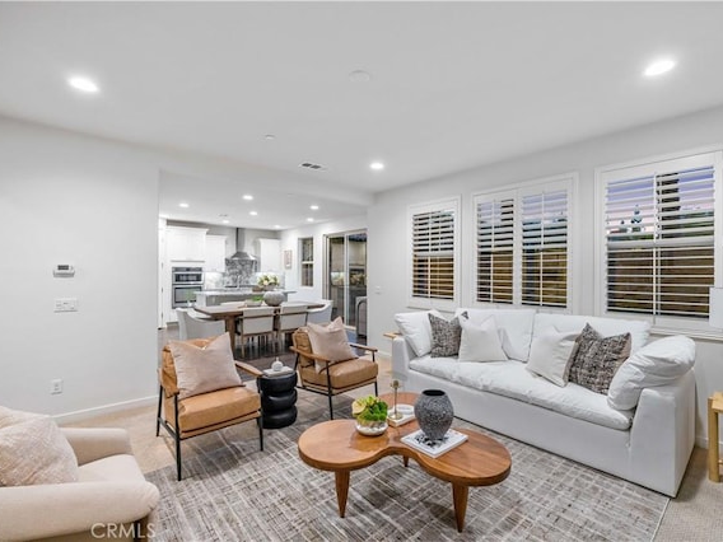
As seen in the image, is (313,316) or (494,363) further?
(313,316)

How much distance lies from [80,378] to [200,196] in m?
3.51

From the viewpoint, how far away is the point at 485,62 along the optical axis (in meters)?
2.33

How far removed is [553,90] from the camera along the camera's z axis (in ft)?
8.78

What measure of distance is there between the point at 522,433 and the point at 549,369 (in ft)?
1.84

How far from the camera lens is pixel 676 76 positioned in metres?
2.47

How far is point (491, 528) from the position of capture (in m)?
2.00

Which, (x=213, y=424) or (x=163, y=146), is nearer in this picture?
(x=213, y=424)

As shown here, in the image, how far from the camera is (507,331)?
3.75 meters

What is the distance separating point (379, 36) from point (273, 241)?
931cm

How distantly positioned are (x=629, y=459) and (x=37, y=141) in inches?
210

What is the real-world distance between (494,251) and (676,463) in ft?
8.77

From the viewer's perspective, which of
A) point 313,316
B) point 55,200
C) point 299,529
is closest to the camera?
point 299,529

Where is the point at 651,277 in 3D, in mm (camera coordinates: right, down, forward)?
(2587, 62, 3214)

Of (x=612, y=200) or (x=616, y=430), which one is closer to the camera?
(x=616, y=430)

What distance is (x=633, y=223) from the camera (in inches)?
130

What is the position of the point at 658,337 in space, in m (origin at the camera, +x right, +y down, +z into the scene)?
(2.63, 0.59, 3.19)

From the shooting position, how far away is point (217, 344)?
3068 millimetres

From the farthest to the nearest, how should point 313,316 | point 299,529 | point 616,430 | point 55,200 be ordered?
point 313,316 > point 55,200 > point 616,430 > point 299,529

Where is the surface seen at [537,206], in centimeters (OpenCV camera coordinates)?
(196, -72, 403)

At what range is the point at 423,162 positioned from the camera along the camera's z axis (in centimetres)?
446

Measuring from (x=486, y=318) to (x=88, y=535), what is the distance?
3468mm

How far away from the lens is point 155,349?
3.95m
